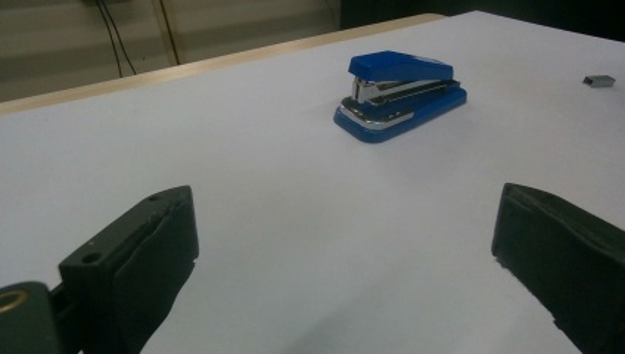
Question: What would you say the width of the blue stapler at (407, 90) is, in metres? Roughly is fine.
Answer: About 0.07 m

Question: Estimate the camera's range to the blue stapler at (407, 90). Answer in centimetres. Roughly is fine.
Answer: About 28 cm

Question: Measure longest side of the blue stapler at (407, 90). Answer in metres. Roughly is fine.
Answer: About 0.11 m

